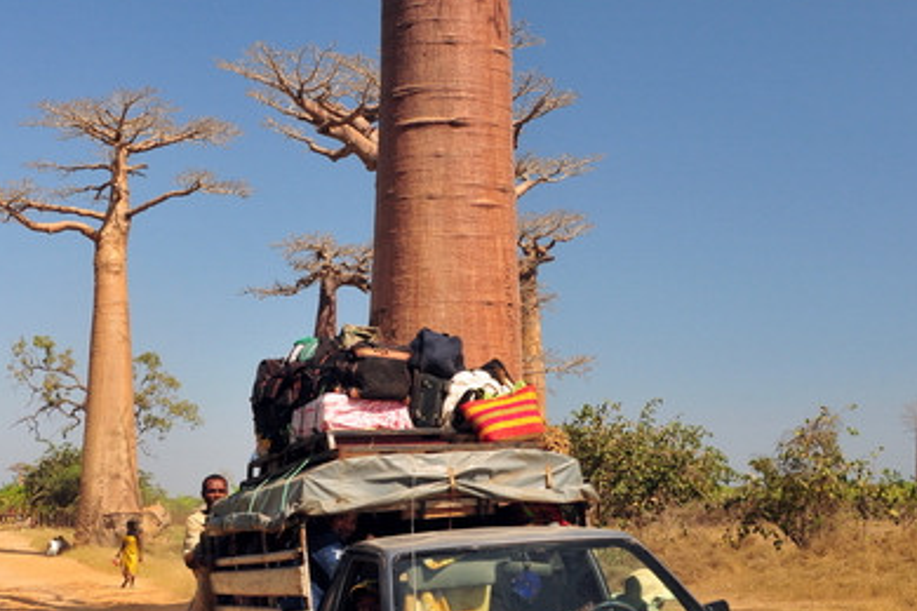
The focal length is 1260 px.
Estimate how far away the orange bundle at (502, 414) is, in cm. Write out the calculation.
Endpoints: (458, 415), (543, 415)
Real size ≈ 37.0 cm
Size in the image = 543 - 458 = 85 px
Distance = focal length × real size / size in the image = 1260 × 37.0 / 85 = 548.5 cm
